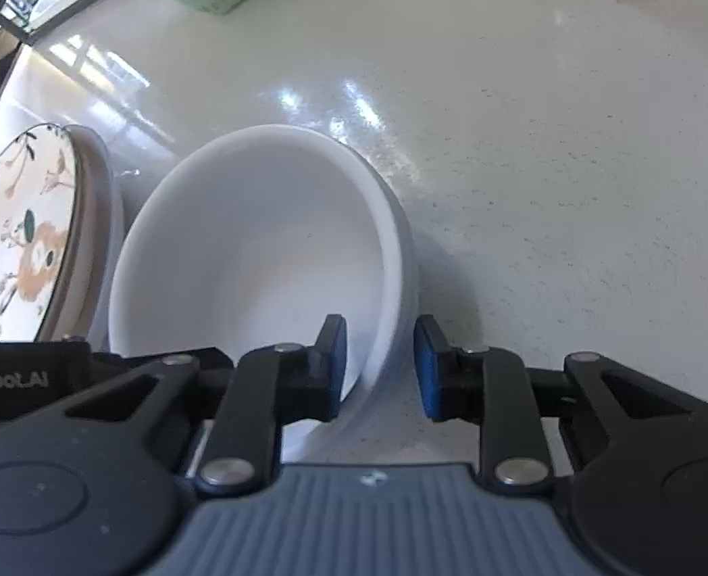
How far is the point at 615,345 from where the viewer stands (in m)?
0.160

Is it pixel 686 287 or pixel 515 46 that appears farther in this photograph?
pixel 515 46

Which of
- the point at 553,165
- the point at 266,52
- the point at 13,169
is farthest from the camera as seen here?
the point at 13,169

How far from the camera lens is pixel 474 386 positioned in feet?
0.308

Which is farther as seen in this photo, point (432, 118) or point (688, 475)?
point (432, 118)

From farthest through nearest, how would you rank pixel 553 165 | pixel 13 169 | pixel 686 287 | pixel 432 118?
pixel 13 169 → pixel 432 118 → pixel 553 165 → pixel 686 287

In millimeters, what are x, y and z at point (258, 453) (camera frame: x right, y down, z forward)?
(-13, 22, 63)

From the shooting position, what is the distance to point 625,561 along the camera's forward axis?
4.1 centimetres

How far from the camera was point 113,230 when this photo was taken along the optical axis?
23.2 centimetres

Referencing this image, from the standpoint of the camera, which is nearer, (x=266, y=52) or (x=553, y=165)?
(x=553, y=165)

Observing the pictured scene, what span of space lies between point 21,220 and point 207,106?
0.538 ft

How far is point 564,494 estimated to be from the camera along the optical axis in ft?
0.179

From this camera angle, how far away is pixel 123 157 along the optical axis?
296mm

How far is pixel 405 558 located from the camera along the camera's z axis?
0.152 feet

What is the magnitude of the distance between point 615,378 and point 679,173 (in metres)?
0.126

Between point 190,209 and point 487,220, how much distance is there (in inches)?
4.50

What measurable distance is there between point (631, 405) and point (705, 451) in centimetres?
2.2

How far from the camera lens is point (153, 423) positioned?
0.068 m

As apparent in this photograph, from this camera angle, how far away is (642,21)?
0.571 ft

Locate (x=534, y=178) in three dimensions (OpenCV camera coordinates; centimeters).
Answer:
(7.2, -4.2, 18.5)

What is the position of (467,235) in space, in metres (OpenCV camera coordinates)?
(0.045, -0.020, 0.192)

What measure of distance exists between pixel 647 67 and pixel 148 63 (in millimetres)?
324

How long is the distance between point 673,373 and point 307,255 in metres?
0.142
